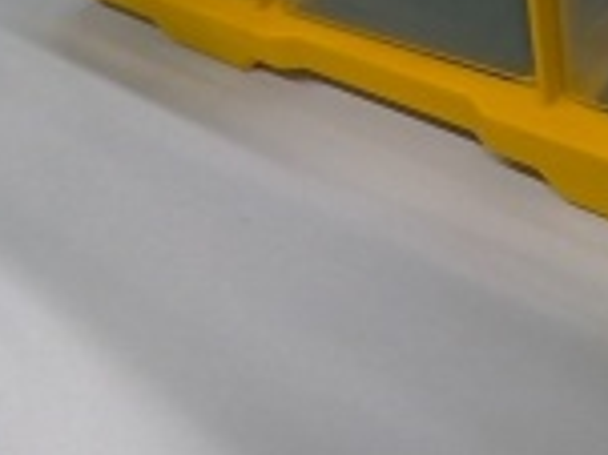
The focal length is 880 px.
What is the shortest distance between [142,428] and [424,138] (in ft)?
0.413

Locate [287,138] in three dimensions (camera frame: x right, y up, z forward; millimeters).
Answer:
(-5, 30, 303)

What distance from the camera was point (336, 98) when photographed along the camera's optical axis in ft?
1.022

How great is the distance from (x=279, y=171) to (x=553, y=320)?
110 millimetres

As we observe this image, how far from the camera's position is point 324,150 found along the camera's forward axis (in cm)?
29.4

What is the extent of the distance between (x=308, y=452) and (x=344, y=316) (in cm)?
4.2

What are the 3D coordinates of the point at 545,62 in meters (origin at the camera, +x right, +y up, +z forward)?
(0.064, 0.044, 0.232)

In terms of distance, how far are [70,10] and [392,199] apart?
224 mm

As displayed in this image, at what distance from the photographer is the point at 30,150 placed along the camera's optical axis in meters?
0.345

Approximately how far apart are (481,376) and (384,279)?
4.4 cm

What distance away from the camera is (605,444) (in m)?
0.194

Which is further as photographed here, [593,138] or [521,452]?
[593,138]

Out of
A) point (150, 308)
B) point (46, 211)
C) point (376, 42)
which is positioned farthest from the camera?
point (46, 211)

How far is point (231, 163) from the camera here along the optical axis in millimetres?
303

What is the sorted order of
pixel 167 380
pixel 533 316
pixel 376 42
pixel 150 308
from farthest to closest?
1. pixel 376 42
2. pixel 150 308
3. pixel 167 380
4. pixel 533 316

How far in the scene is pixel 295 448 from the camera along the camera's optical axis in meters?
0.217

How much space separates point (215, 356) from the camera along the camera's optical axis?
0.805 feet

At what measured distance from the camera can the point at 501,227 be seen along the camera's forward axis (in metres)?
0.247

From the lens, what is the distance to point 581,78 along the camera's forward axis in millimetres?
232

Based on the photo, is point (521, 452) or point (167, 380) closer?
point (521, 452)

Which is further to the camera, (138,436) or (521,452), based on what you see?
(138,436)

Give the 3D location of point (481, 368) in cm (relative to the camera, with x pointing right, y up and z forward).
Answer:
(4.4, -3.5, 21.7)

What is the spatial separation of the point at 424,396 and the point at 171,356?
0.076 m
